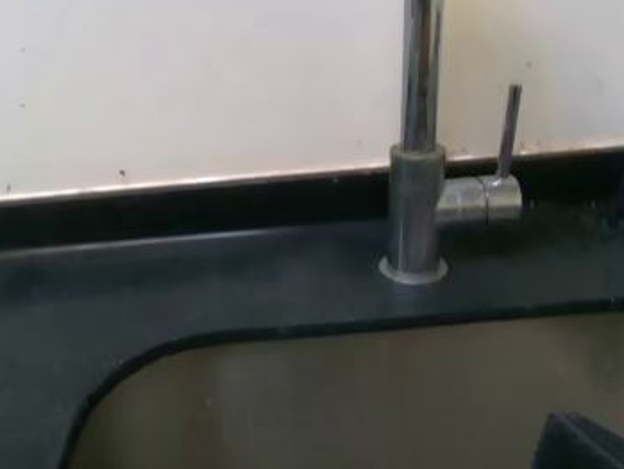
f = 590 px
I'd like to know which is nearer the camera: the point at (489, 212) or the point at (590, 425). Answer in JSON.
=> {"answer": "point at (590, 425)"}
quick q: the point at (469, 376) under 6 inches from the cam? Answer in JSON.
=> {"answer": false}
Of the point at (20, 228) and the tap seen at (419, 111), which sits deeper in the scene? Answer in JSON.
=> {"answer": "point at (20, 228)"}
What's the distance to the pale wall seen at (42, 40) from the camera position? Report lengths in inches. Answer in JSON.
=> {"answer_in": 17.1}
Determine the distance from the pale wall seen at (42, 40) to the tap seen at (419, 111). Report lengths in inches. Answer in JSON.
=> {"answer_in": 11.5}
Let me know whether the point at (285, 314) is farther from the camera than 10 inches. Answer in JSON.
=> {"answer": true}
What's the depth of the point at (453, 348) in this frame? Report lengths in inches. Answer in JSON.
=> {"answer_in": 15.3}
